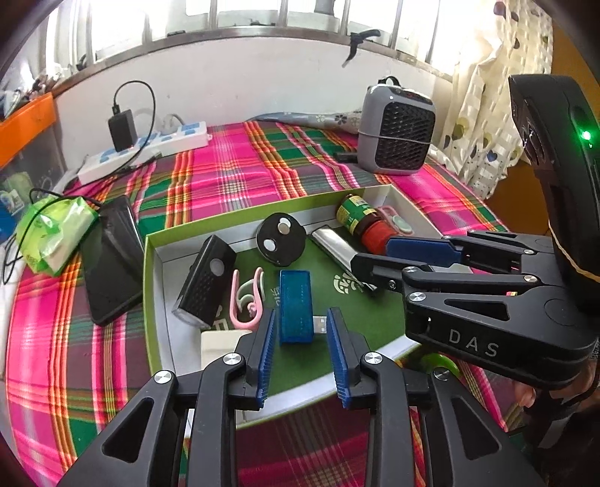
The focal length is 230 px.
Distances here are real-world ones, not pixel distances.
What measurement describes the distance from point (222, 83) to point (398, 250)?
44.7 cm

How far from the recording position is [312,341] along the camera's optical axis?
0.484 feet

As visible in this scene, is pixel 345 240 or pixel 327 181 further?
pixel 327 181

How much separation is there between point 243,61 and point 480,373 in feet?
1.908

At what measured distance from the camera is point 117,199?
21.2cm

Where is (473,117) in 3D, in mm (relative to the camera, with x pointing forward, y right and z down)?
(377, 435, -346)

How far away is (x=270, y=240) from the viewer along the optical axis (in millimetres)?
177

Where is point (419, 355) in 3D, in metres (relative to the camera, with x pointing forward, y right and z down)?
(0.138, 0.086, 0.072)

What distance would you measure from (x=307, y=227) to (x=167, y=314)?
140 millimetres

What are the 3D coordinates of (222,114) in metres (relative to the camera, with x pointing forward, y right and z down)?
(0.397, -0.160, -0.292)

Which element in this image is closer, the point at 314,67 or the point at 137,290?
the point at 137,290

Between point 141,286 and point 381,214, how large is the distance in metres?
0.222

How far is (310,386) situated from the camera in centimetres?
12.8

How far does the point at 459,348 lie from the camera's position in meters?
0.061

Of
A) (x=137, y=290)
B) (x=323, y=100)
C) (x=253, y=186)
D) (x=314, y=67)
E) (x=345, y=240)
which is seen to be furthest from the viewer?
(x=323, y=100)

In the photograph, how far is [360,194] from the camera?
0.705ft

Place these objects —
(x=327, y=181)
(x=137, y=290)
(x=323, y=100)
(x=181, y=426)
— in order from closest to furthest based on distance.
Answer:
(x=181, y=426), (x=137, y=290), (x=327, y=181), (x=323, y=100)

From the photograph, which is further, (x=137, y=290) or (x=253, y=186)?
(x=253, y=186)

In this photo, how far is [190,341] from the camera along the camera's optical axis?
137mm

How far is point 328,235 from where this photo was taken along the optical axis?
7.81 inches

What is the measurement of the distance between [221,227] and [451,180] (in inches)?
15.78

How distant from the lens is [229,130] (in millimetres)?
378

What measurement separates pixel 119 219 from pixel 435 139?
0.753 m
